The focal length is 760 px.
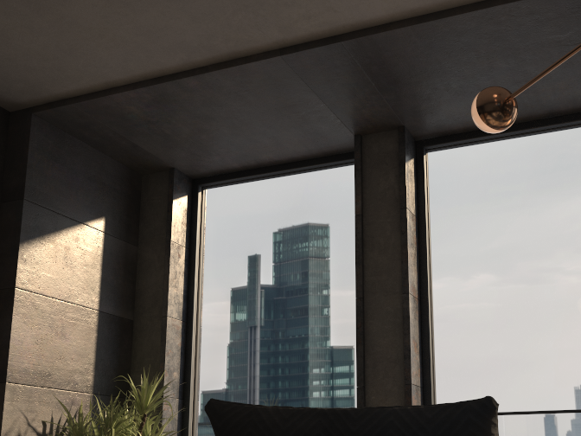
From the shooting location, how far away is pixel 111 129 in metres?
5.56

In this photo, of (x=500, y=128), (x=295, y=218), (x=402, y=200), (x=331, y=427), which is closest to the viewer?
(x=331, y=427)

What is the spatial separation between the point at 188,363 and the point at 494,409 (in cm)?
498

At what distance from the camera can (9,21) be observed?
440cm

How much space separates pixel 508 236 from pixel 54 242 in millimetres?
3096

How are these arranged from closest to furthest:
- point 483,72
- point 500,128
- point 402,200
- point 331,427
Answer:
point 331,427
point 500,128
point 483,72
point 402,200

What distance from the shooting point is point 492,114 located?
3092mm

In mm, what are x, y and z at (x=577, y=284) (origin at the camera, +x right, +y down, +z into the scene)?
(1861, 424, 4816)

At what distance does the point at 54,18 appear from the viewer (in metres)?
4.36

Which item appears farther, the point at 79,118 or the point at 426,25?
the point at 79,118

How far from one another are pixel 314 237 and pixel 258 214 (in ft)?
1.78

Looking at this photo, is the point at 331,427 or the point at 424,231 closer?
the point at 331,427

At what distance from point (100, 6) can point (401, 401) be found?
292 cm

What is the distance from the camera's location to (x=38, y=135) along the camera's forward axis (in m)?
5.36

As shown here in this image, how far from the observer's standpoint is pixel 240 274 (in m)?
5.98

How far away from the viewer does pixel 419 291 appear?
17.2 feet

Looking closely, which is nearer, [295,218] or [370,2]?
[370,2]

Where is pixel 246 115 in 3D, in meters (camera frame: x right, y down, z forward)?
(-0.29, -0.69, 5.30)

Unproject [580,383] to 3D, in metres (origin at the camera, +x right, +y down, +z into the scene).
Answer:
(1.82, 1.04, 4.62)

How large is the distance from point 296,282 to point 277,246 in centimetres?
35

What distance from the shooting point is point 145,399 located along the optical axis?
4.97 meters

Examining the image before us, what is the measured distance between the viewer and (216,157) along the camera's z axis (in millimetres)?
5976

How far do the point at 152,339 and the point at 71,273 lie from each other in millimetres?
820
